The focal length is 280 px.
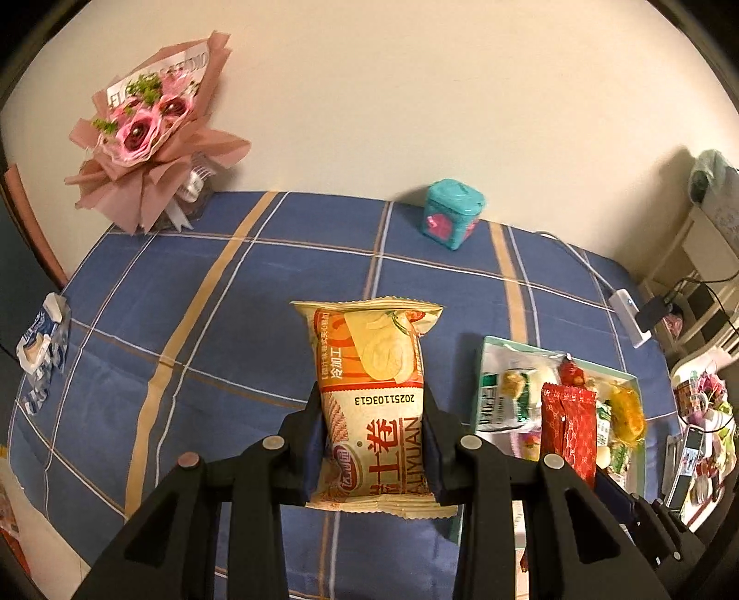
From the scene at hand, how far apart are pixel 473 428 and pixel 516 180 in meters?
0.43

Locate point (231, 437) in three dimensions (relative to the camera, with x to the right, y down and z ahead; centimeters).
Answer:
(-14.2, 12.5, 25.1)

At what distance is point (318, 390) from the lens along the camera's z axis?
10.5 centimetres

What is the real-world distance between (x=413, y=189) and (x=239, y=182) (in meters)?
0.35

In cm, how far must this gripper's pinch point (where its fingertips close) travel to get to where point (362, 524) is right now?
18.0

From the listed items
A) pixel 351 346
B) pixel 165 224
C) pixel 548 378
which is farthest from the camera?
pixel 165 224

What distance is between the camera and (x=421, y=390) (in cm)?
10.0

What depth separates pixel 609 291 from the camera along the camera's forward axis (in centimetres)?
42.9

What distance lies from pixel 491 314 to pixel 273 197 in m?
0.44

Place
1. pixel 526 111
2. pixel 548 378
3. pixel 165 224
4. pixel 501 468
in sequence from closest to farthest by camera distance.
pixel 501 468 → pixel 548 378 → pixel 526 111 → pixel 165 224

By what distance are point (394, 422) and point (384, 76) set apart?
46.9 centimetres

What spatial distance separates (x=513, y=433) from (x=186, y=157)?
51.8cm

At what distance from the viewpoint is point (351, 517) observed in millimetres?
218

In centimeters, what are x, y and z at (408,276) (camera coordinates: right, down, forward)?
(5.7, -5.7, 39.2)

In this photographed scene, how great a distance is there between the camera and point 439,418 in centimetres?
9.2

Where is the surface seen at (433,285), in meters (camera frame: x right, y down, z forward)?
(0.091, -0.045, 0.386)

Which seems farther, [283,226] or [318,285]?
[283,226]

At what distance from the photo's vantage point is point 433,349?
329 mm

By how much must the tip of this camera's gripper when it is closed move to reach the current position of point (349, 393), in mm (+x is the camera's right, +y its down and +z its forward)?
(-6, -8, -34)

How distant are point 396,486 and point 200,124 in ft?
1.55

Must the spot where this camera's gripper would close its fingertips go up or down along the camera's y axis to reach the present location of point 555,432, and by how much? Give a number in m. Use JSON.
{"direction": "down", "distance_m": 0.036}

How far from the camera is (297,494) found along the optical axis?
65 mm

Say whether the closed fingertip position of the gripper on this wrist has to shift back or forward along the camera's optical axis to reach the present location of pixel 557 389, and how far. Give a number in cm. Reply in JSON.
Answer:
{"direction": "forward", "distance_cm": 2.0}

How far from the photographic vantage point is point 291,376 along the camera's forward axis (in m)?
0.30

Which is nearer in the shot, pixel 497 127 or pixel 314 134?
pixel 497 127

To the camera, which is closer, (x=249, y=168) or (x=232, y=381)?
(x=232, y=381)

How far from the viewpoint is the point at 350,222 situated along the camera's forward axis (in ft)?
1.49
